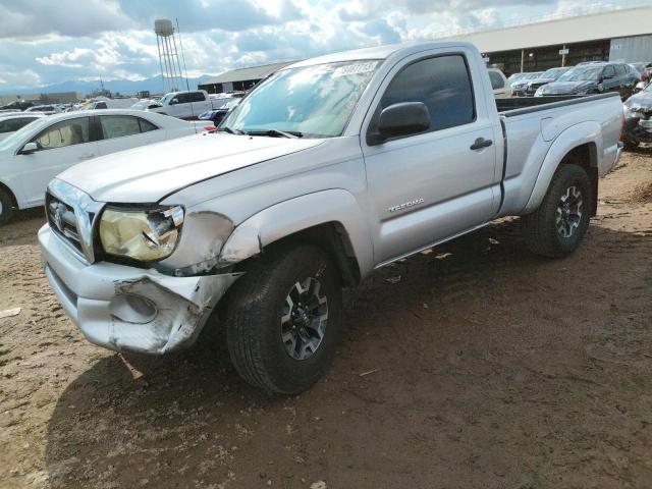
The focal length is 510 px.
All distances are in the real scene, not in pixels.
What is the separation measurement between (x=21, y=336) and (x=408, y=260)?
347 cm

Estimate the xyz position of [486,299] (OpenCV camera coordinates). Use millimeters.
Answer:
(1298, 441, 4109)

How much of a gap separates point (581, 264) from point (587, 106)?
1463mm

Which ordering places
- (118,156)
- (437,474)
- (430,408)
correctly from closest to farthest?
(437,474) < (430,408) < (118,156)

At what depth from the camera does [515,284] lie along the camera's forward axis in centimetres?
434

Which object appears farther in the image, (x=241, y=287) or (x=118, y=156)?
(x=118, y=156)

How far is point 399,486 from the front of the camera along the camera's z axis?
7.43 feet

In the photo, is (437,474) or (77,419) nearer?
(437,474)

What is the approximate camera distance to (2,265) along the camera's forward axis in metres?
5.96

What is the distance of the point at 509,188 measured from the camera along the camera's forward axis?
4.04m

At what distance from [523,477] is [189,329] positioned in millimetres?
1664

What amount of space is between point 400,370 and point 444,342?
0.47 m

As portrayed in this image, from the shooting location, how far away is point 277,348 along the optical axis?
2.68m

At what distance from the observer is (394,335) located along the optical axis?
143 inches

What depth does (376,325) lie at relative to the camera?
12.4 ft

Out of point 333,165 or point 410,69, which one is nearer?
point 333,165

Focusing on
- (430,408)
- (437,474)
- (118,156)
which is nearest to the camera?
(437,474)

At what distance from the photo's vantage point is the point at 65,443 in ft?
8.80

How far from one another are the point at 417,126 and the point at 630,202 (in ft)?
16.8

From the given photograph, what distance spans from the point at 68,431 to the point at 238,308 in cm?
121

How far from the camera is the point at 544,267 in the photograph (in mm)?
4660

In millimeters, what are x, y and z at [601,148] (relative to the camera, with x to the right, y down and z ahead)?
(2642, -923, 4871)

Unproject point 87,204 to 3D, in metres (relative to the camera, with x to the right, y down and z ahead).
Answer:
(-1.23, -0.21, 2.62)
